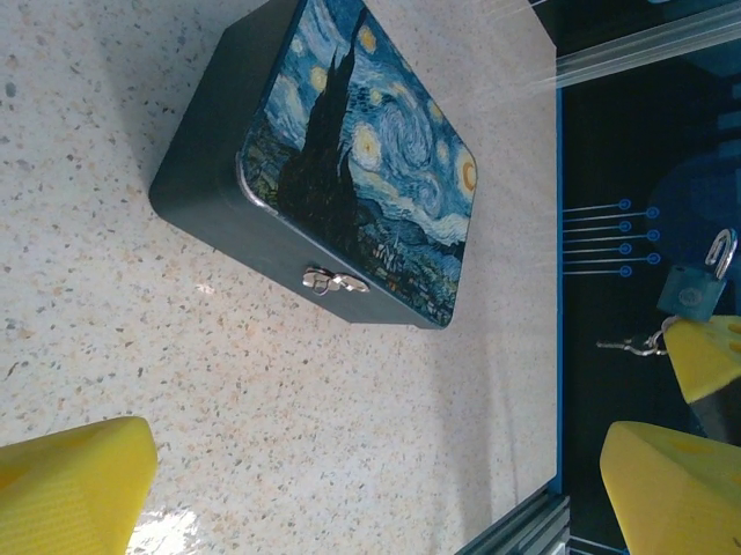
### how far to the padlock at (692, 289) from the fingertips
Approximately 8.8 inches

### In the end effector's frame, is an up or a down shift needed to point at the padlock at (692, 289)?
Down

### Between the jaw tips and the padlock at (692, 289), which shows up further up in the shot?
The padlock at (692, 289)

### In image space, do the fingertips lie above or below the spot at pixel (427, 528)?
Above

